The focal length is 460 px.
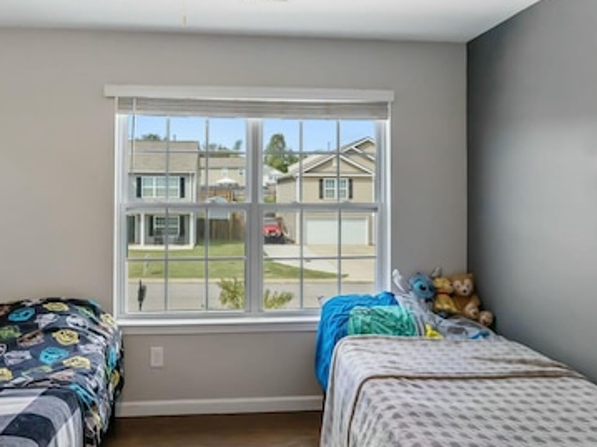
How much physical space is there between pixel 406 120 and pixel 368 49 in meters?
0.53

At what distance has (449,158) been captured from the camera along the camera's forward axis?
3141mm

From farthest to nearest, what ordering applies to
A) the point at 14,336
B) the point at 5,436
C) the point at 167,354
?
the point at 167,354 → the point at 14,336 → the point at 5,436

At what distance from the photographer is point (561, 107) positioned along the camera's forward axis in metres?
2.33

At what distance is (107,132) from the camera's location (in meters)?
2.66

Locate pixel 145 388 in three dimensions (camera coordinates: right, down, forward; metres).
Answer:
(-0.95, 1.00, 2.80)

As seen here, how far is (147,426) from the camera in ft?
8.83

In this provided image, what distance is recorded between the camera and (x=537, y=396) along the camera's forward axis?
1964mm

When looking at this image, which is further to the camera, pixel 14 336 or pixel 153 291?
pixel 153 291

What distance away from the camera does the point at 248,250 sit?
3.01 metres

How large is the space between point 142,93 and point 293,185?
113 cm

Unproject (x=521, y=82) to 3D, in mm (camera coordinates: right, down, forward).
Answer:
(1198, -783, 2592)

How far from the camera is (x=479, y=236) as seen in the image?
3.05 metres

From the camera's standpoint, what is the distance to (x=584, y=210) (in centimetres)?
224

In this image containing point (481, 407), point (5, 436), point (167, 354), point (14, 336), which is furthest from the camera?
point (167, 354)

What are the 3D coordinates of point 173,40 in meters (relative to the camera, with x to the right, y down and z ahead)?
(-0.79, -1.15, 2.71)

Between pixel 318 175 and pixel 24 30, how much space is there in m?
2.05

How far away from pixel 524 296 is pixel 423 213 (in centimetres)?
76

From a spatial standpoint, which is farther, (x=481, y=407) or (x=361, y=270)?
(x=361, y=270)

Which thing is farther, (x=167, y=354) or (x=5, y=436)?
(x=167, y=354)

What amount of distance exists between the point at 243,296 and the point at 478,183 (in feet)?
5.47

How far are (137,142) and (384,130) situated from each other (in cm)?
164

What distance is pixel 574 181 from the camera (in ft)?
7.50
